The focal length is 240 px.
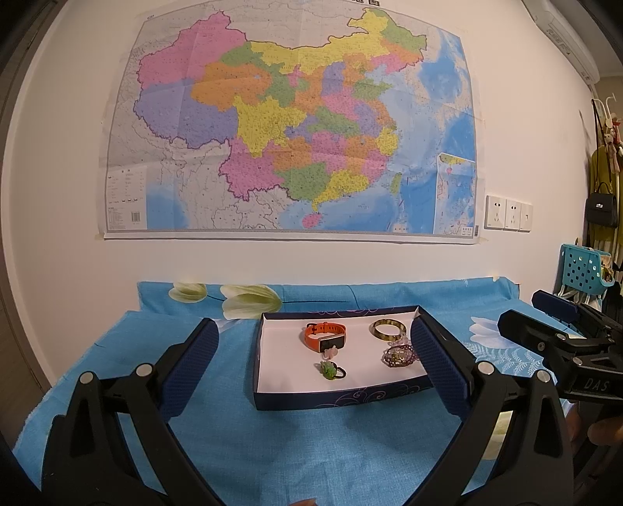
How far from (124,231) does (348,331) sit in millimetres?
522

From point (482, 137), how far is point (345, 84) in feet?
1.237

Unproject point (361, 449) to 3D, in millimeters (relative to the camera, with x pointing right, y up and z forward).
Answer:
(47, -195, 172)

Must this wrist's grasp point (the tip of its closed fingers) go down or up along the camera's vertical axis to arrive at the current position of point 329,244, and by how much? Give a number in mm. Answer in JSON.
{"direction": "up", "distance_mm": 48}

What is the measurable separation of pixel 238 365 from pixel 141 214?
1.238ft

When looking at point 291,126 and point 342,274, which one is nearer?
point 291,126

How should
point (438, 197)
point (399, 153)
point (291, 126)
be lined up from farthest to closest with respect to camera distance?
point (438, 197), point (399, 153), point (291, 126)

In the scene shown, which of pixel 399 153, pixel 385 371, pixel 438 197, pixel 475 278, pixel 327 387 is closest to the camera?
pixel 327 387

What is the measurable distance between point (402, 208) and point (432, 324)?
425 millimetres

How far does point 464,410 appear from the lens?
0.052 meters

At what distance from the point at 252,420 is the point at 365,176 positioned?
1.451 feet

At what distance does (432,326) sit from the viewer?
0.086 m

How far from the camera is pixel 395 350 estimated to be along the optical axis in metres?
0.324

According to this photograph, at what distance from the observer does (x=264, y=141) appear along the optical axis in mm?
414

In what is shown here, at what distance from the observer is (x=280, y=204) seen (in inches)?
17.54

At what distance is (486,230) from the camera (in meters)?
0.511

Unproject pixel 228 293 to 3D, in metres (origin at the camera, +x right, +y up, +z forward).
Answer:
(-0.168, -0.084, 0.451)

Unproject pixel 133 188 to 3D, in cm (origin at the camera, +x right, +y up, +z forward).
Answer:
(-39.1, 13.6, 39.9)

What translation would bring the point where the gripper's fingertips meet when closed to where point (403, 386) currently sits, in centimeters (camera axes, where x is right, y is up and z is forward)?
(10.6, -12.6, 10.5)

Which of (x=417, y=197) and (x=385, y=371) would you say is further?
(x=417, y=197)

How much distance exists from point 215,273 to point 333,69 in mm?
489

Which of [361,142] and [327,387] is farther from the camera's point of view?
[361,142]

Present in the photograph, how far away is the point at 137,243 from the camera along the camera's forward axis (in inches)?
16.82

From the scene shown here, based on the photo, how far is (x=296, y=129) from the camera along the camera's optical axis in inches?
16.25

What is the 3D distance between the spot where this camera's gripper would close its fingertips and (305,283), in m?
0.356

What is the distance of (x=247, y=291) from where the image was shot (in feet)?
1.494

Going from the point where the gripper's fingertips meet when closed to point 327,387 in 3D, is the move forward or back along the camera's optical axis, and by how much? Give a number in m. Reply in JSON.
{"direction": "forward", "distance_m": 0.132}
